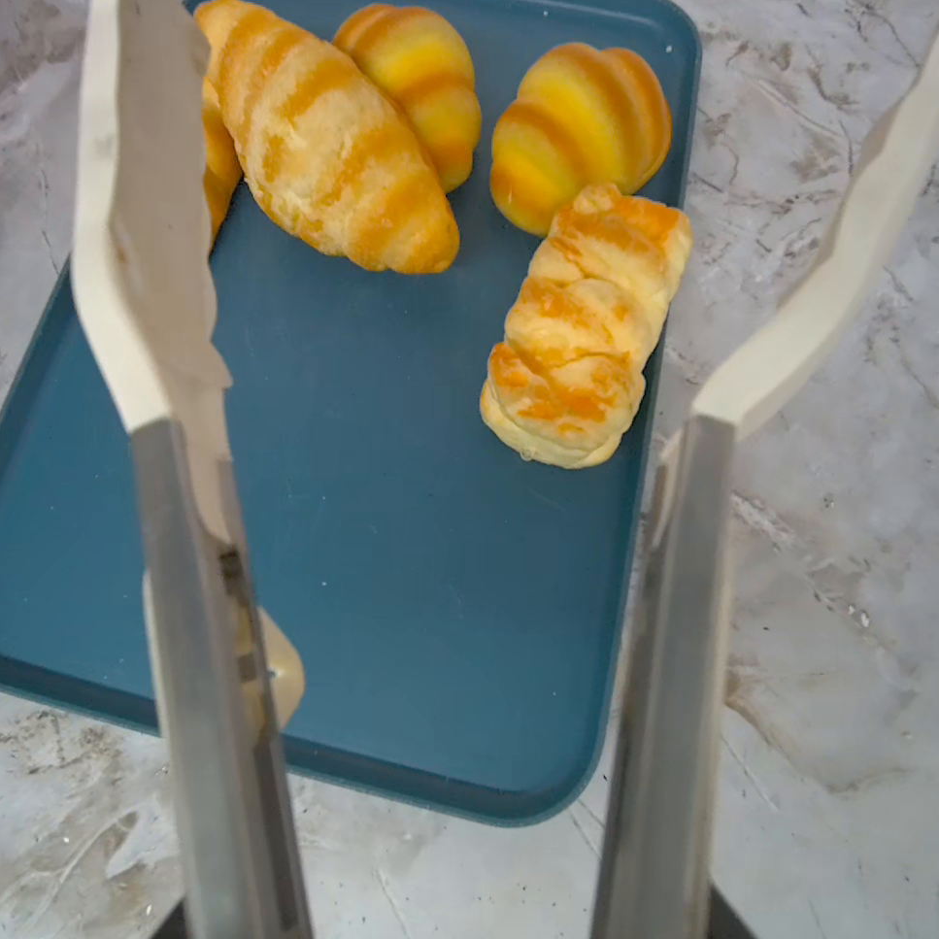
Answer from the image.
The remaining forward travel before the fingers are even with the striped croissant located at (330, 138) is 221 millimetres.
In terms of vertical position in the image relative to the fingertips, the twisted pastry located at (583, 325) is further up.
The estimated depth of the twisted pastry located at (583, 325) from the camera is 242 millimetres.
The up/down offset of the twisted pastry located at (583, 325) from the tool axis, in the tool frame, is 32 millimetres up.
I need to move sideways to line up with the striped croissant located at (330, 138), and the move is 43 millimetres to the left.
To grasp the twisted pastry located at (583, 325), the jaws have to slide right.
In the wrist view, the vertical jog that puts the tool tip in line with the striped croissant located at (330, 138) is 90 millimetres up.
